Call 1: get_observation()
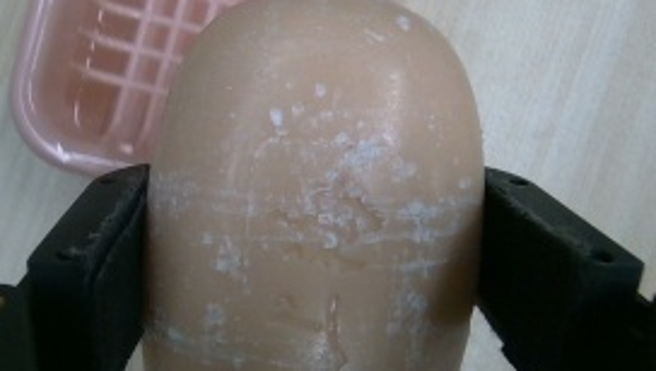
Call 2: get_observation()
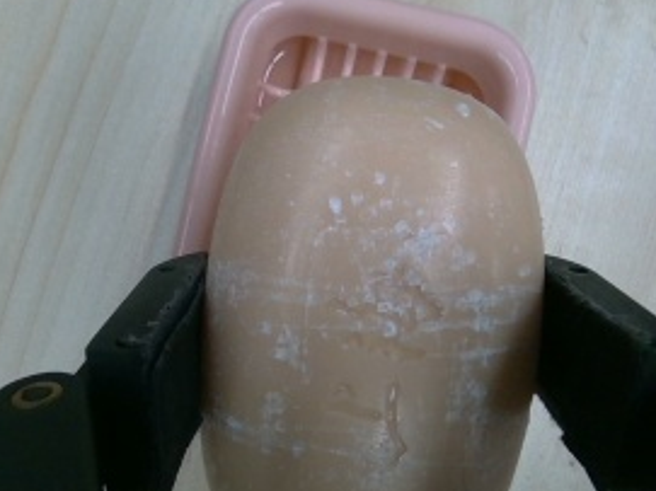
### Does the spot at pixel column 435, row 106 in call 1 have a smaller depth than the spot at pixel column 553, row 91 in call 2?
Yes.

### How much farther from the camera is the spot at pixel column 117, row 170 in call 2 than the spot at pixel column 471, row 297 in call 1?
8.0 centimeters.

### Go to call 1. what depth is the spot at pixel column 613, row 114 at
17.6 centimeters.

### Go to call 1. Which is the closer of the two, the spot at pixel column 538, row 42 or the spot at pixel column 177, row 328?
The spot at pixel column 177, row 328.

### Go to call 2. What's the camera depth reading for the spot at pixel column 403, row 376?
7.4 centimeters.

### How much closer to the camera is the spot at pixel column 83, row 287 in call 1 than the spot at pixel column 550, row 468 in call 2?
10.7 centimeters.

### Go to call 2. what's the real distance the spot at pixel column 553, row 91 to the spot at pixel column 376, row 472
14.4 centimeters.

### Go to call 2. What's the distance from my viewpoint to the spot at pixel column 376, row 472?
7.3 centimeters.

